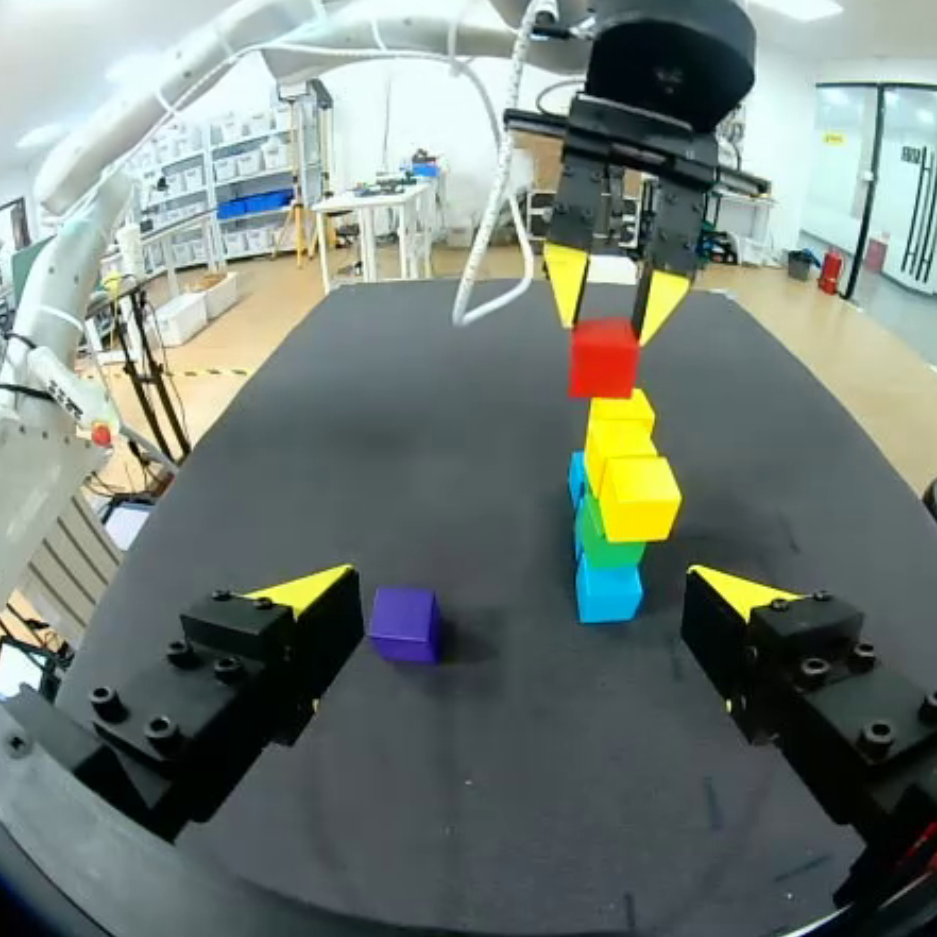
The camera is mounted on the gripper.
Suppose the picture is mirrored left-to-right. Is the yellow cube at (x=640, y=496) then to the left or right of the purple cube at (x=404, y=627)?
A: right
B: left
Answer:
B: left
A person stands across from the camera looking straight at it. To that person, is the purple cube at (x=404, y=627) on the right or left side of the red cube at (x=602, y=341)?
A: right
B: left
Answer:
A: right
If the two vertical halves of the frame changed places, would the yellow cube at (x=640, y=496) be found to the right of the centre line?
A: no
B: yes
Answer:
A: no
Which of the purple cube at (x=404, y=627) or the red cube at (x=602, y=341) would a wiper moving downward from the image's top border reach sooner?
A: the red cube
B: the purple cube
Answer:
A: the red cube
